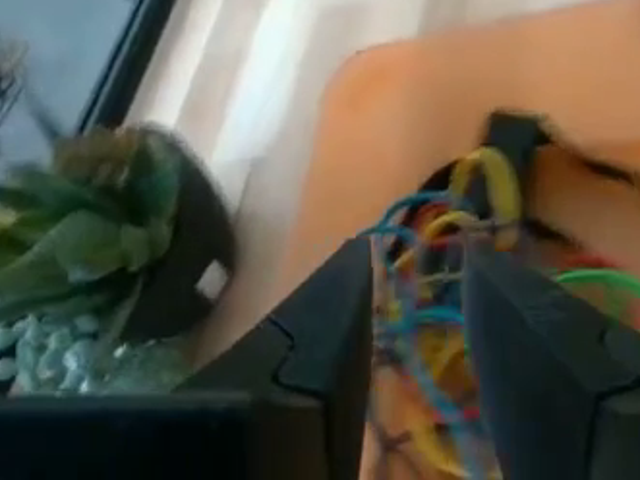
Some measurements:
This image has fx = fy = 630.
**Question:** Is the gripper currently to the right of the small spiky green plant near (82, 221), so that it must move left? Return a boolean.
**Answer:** True

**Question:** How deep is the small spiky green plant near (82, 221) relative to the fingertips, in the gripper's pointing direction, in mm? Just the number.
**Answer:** 105

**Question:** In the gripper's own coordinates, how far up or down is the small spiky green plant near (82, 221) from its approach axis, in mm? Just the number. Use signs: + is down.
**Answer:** 43

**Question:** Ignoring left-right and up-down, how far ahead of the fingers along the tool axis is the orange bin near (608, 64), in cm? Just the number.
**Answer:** 10.2

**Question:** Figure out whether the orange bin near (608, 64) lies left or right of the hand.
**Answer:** right

